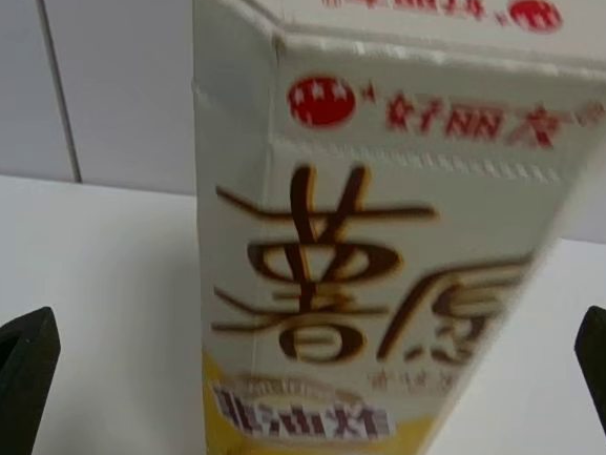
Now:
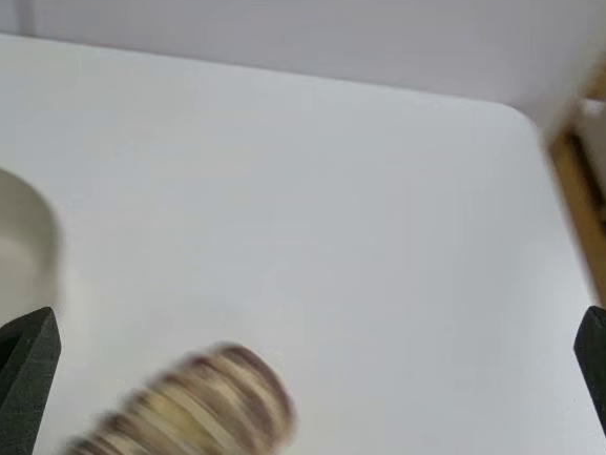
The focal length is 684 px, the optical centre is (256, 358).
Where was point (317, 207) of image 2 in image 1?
out of view
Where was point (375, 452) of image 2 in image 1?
out of view
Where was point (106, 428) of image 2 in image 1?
out of view
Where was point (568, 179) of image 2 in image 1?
out of view
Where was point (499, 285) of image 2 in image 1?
out of view
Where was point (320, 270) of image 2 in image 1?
out of view
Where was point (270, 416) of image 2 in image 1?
out of view
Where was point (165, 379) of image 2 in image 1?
out of view
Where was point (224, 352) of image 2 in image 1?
out of view
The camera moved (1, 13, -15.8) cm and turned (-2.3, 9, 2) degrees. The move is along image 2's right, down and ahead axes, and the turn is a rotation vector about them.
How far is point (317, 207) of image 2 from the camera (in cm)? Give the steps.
In image 1: out of view, so can't triangulate
Estimated depth ≈ 46.0 cm
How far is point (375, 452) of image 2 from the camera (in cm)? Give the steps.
In image 1: out of view, so can't triangulate
Estimated depth ≈ 36.9 cm
